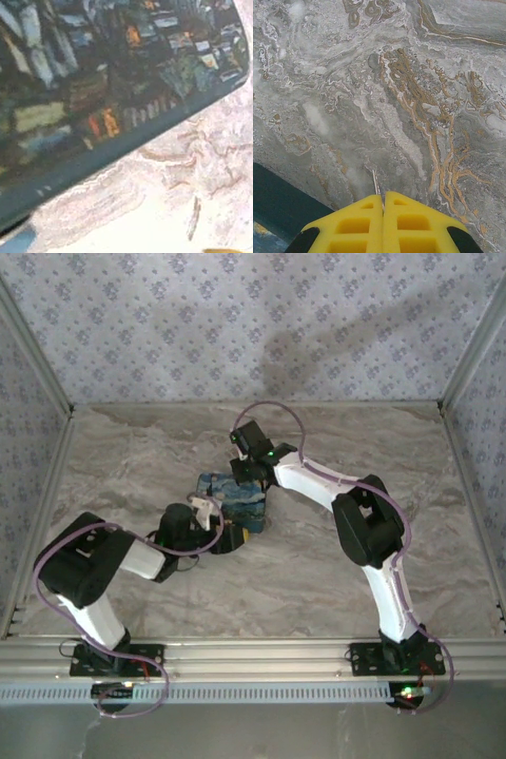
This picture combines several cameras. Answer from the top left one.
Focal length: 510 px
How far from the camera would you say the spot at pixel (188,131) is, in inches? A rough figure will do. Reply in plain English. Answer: Somewhere near 10 in.
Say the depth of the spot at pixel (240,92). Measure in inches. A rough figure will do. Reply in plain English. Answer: It's roughly 13 in from the lens.
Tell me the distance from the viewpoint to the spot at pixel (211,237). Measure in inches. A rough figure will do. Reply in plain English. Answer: Approximately 9 in.
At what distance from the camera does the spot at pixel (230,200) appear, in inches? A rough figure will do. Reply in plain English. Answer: It's about 11 in away.
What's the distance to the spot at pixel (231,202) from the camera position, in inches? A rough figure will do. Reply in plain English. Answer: Maybe 11 in.
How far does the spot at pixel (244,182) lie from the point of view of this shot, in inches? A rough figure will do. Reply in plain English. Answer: About 11 in from the camera.
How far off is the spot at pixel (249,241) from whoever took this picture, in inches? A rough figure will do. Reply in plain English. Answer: Close to 11 in.
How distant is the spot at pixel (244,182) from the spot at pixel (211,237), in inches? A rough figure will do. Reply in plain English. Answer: My estimate is 2 in.
